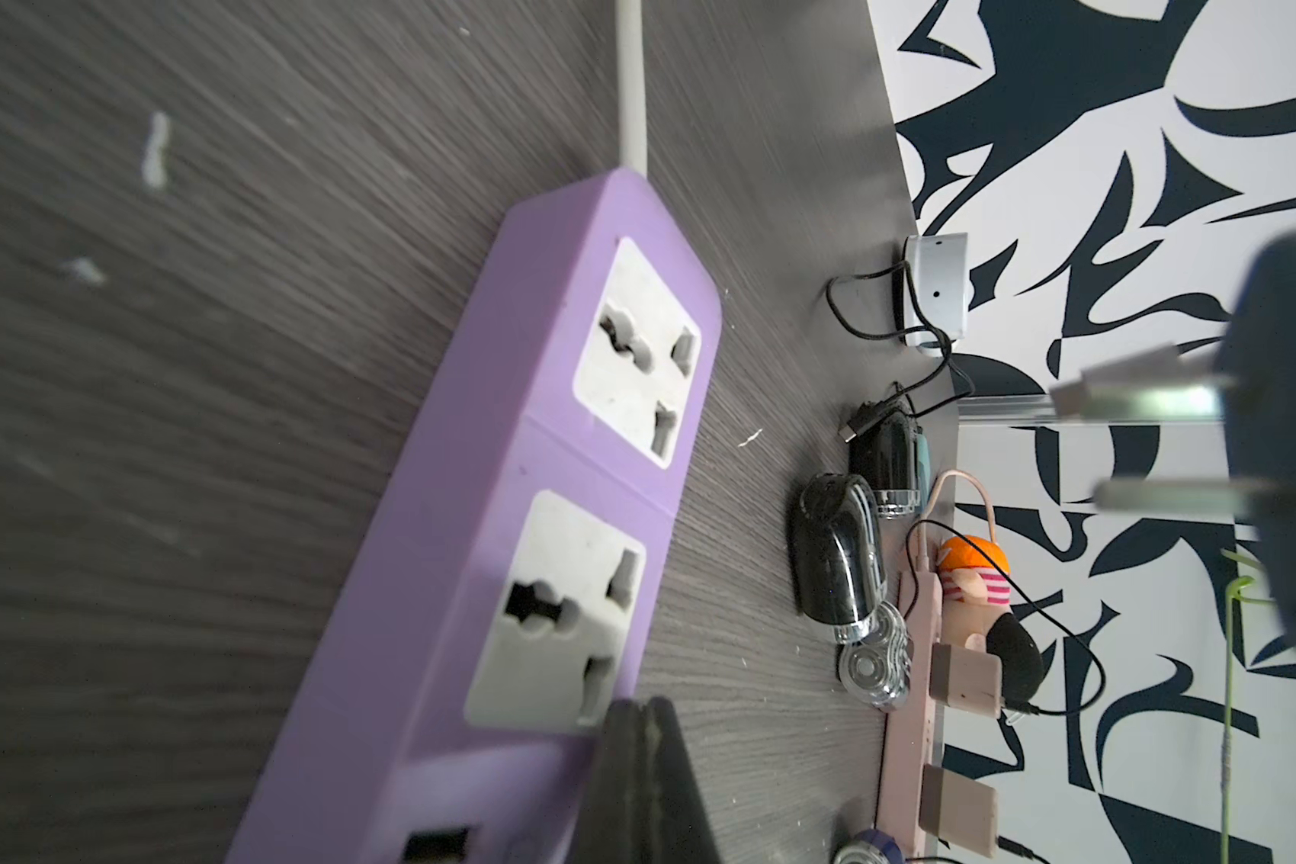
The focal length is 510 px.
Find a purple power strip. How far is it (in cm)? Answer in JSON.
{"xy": [439, 554], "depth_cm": 7.5}
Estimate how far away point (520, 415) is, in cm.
7.7
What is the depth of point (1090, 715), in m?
0.642
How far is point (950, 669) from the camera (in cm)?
40.0
